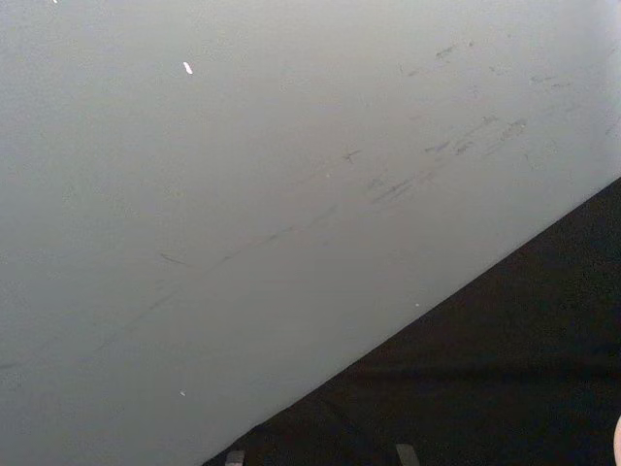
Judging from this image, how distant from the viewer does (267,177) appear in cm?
38.8

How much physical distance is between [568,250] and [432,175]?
21.5cm

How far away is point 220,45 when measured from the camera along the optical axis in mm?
346

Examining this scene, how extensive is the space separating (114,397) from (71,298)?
0.114 m

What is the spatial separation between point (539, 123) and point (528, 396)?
1.092ft

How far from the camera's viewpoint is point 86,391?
1.225 ft

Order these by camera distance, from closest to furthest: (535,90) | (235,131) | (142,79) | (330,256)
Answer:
(142,79) → (235,131) → (330,256) → (535,90)

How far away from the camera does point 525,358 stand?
0.414m

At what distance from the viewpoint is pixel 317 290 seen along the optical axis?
43.5 centimetres

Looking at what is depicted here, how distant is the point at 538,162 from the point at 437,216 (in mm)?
168

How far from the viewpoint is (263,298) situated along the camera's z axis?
41.5 centimetres

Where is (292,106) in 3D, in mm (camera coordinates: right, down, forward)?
(-19, -120, 381)

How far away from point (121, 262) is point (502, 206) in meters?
0.455

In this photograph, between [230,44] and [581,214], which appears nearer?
[230,44]

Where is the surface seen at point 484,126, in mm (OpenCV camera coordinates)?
(210, -123, 464)

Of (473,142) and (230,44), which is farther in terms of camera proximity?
(473,142)

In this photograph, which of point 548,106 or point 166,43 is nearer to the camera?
point 166,43

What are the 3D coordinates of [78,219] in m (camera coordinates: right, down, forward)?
(-0.209, -0.007, 0.338)

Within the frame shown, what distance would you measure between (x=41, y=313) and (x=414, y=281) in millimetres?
397

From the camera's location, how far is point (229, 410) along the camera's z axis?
0.430 m

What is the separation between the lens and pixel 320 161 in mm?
403

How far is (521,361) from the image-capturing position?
413 millimetres

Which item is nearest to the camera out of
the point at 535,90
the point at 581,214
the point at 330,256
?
the point at 330,256
